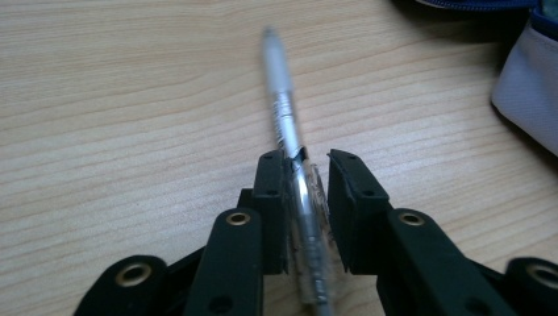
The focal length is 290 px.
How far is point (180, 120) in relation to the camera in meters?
0.131

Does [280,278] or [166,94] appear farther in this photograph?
[166,94]

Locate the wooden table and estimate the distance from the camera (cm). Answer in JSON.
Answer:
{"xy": [119, 99], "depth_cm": 13.7}

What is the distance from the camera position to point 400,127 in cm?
13.4

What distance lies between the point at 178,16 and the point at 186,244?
0.456 ft

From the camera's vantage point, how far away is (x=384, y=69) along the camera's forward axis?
0.154 m

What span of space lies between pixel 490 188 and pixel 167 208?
0.131m

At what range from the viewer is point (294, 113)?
5.06 inches

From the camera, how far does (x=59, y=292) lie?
3.68 inches

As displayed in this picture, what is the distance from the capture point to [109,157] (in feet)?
0.394

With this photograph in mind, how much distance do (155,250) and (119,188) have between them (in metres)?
0.031

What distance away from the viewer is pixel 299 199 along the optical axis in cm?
9.2

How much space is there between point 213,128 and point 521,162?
0.453 feet

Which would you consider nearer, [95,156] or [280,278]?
[280,278]

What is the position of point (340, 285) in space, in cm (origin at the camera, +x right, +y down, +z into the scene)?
(1.9, 4.0, 8.9)

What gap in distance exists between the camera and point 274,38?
0.529ft

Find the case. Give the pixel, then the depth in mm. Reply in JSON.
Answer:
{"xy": [527, 84], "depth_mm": 126}

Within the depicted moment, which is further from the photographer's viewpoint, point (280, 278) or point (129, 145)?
point (129, 145)

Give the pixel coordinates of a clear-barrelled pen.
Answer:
(283, 112)

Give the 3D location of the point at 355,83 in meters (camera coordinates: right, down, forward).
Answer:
(0.040, -0.039, 0.147)
